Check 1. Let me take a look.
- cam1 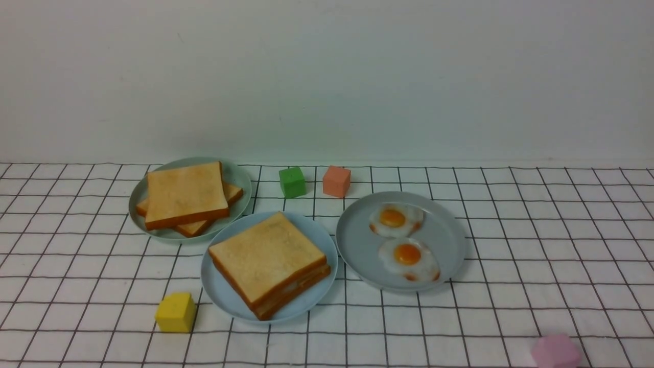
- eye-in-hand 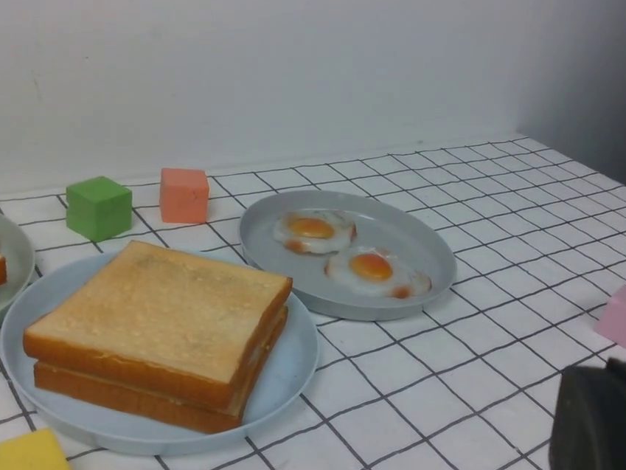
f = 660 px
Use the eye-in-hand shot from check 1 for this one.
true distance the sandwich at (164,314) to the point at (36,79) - 265 millimeters
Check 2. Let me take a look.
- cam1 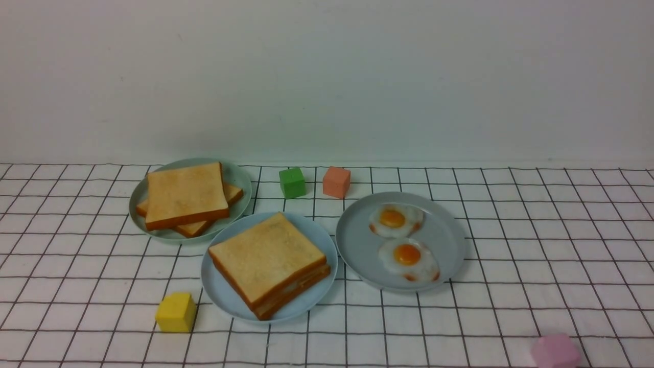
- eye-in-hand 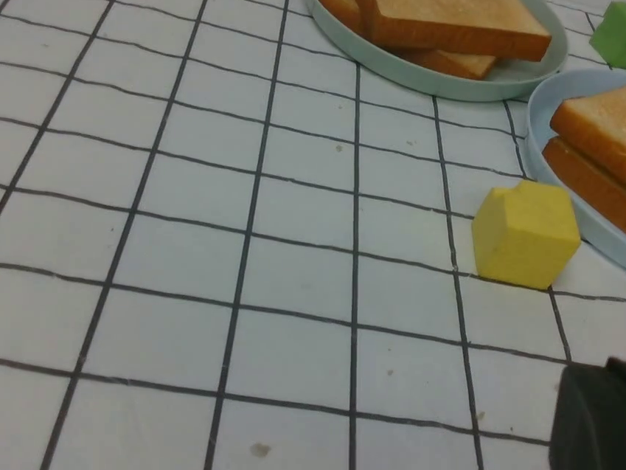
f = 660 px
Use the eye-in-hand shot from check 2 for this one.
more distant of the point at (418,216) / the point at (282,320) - The point at (418,216)
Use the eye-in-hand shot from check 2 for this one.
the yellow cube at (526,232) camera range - 279 millimeters
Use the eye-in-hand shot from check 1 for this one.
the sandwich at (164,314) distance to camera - 389 millimeters
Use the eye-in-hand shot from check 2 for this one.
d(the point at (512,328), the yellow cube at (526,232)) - 42 millimeters
